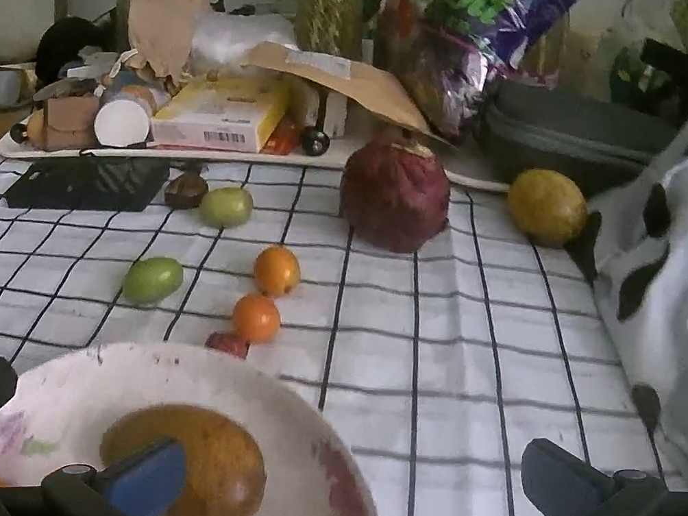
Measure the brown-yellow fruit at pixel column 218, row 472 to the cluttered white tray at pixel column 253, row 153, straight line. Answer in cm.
30.5
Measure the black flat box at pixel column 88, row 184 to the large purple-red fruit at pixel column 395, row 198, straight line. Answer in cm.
25.9
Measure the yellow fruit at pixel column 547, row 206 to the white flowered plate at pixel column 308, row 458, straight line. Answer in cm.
25.5
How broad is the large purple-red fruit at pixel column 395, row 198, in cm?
7.3
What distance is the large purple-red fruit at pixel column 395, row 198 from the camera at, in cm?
31.5
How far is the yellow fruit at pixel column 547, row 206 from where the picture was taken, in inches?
13.8
